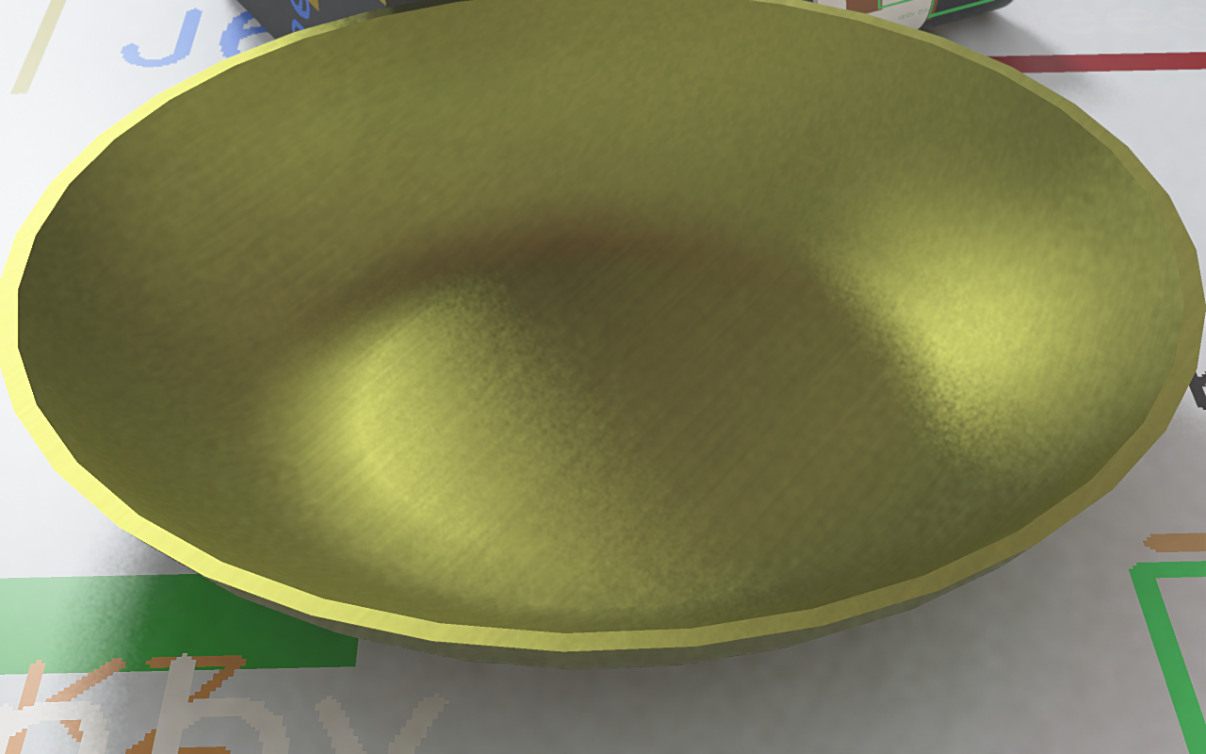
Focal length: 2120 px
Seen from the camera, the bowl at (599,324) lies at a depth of 34.2 cm.
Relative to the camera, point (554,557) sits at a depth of 29.6 cm.
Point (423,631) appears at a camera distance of 24.2 cm.
